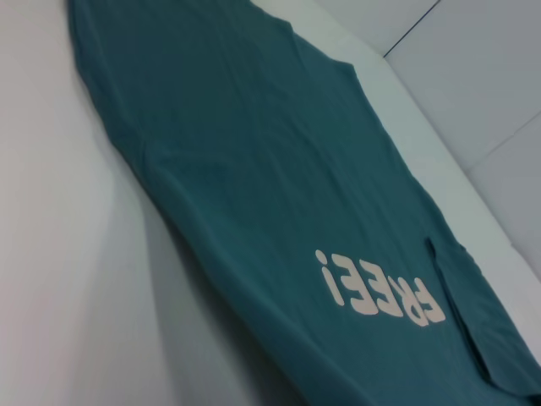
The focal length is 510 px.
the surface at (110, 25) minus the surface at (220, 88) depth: -6.9 cm
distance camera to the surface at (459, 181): 97.2 cm
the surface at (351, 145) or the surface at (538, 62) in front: The surface at (351, 145)
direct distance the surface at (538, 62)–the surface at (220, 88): 79.6 cm
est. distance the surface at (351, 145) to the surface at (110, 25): 33.4 cm
